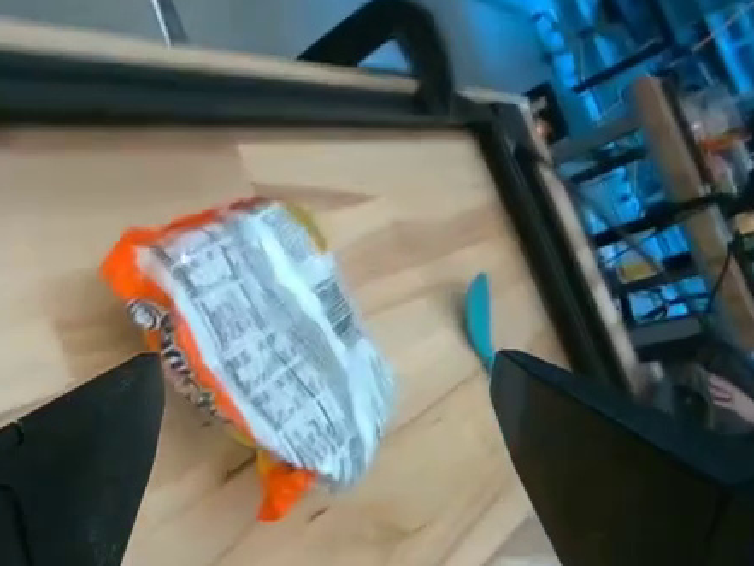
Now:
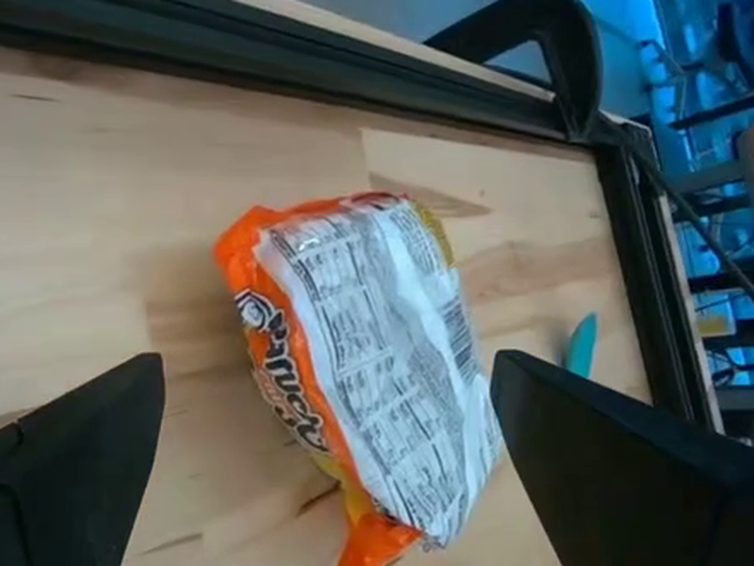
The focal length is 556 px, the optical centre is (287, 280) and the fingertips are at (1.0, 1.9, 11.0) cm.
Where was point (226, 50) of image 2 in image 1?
[95, 102]
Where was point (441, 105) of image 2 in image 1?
[310, 113]
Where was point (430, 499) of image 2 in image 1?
[319, 444]
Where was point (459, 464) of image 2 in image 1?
[345, 413]
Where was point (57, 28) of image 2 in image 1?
out of view
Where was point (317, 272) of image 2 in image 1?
[194, 274]
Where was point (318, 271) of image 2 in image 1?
[196, 273]
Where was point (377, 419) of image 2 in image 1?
[265, 387]
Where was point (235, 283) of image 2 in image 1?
[123, 293]
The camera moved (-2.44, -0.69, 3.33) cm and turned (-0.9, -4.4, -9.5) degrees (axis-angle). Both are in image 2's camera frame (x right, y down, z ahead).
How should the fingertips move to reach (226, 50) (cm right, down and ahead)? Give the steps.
Match in image 1: (95, 102)
Lens distortion: small
Without the rotation = (95, 102) rotated by (0.9, 4.4, 9.5) degrees = (172, 71)
Parallax in x = 172 - 226 = -54 px
Pixels from centre = 172 - 287 = -115 px
Depth = (focal length * move right - pixels from centre * move ahead) / parallax = (556 * (-2.44) - (-115) * 3.33) / (-54) = (-1356.64 - (-382.95)) / (-54) = -973.69 / (-54) = 18.0 cm
Right of the camera = (x - centre x) * depth / focal length = (226 - 287) * 18.0 / 556 = -2.0 cm
Down from the camera = (y - centre y) * depth / focal length = (50 - 280) * 18.0 / 556 = -7.4 cm
Offset = (right, down, depth) - fingertips = (-2.0, -7.4, 18.0) - (1.0, 1.9, 11.0) = (-3.0, -9.3, 7.0) cm
Between the fingers? no
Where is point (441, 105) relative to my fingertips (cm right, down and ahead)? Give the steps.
Match in image 1: (310, 113)
Lens distortion: small
Without the rotation = (310, 113) rotated by (0.9, 4.4, 9.5) degrees = (381, 112)
Parallax in x = 381 - 441 = -60 px
Pixels from centre = 381 - 287 = 94 px
Depth = (focal length * move right - pixels from centre * move ahead) / parallax = (556 * (-2.44) - 94 * 3.33) / (-60) = (-1356.64 - 313.02) / (-60) = -1669.66 / (-60) = 27.8 cm
Right of the camera = (x - centre x) * depth / focal length = (441 - 287) * 27.8 / 556 = 7.7 cm
Down from the camera = (y - centre y) * depth / focal length = (105 - 280) * 27.8 / 556 = -8.8 cm
Offset = (right, down, depth) - fingertips = (7.7, -8.8, 27.8) - (1.0, 1.9, 11.0) = (6.7, -10.7, 16.8) cm
Between the fingers? no
